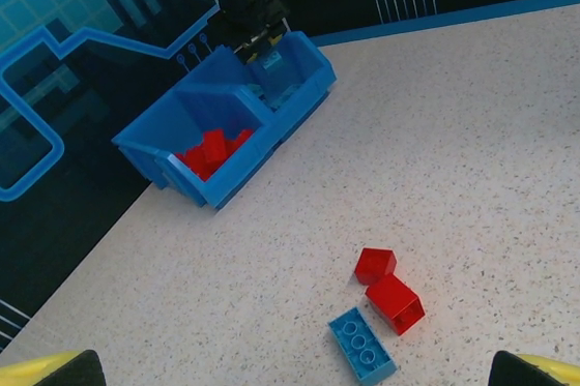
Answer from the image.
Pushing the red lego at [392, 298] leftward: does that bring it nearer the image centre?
yes
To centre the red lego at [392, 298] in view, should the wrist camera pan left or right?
right
